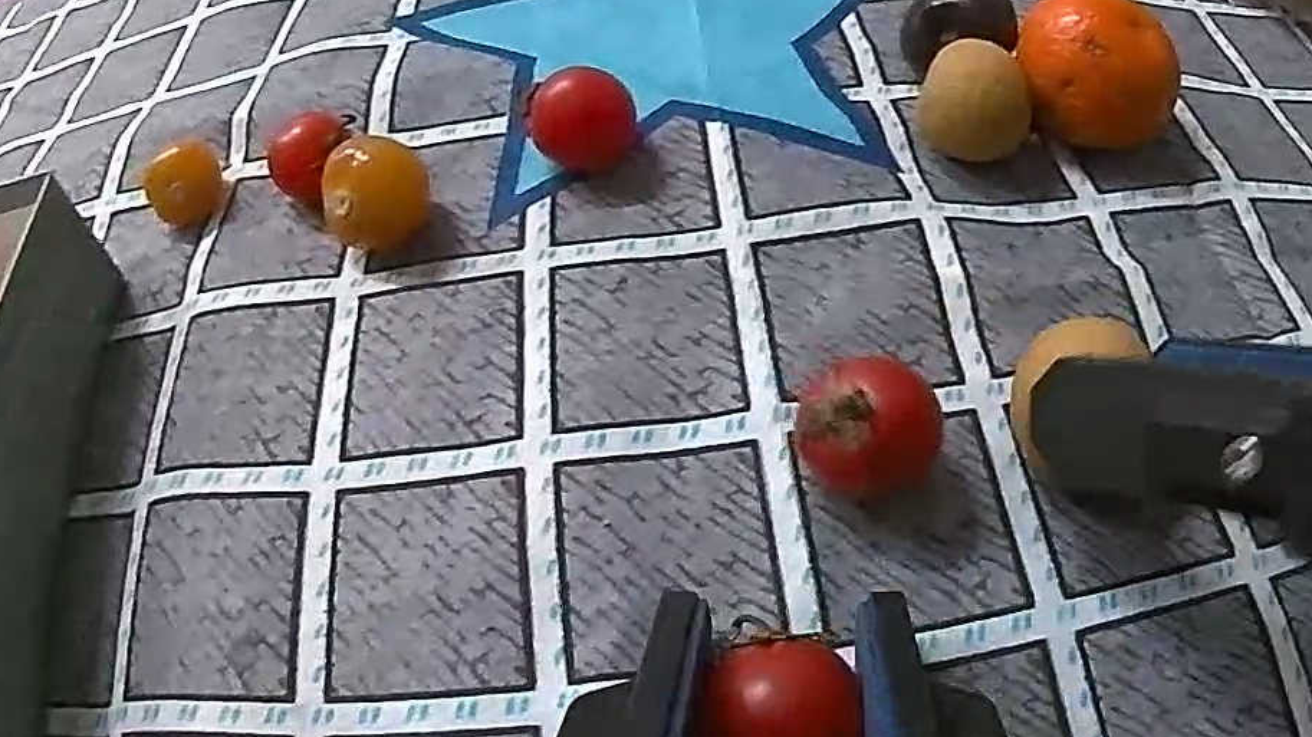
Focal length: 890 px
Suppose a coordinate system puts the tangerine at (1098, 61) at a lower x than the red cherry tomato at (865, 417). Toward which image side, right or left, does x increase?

Left

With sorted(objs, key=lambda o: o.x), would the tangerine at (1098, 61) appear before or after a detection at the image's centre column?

After

